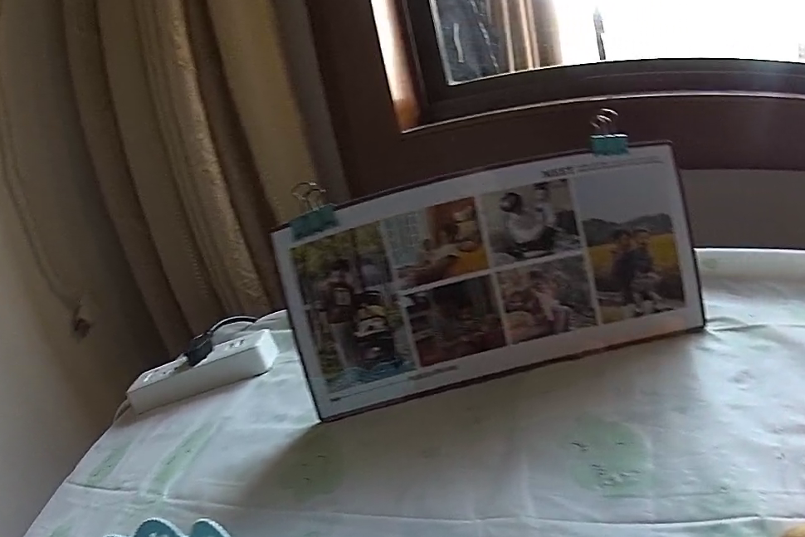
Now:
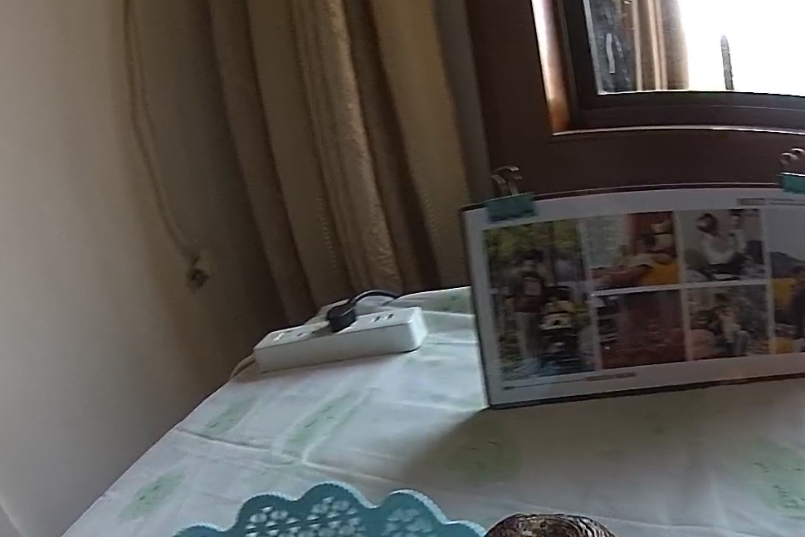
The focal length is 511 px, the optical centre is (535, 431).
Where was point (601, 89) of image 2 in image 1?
[451, 79]
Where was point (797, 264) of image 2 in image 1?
[616, 228]
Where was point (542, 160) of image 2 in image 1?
[392, 160]
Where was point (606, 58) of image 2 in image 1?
[454, 48]
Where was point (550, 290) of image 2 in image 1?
[360, 297]
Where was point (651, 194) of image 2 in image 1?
[454, 182]
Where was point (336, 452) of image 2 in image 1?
[190, 485]
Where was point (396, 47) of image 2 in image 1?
[240, 70]
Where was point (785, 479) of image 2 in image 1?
[605, 455]
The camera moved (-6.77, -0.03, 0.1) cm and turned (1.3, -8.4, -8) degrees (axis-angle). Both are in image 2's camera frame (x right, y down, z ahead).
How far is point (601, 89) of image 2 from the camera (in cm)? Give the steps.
Match in image 1: (451, 79)
Lens distortion: too large to triangulate
Depth ≈ 73.9 cm
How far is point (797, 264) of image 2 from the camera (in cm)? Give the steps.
Match in image 1: (616, 228)
Lens distortion: too large to triangulate
Depth ≈ 32.6 cm
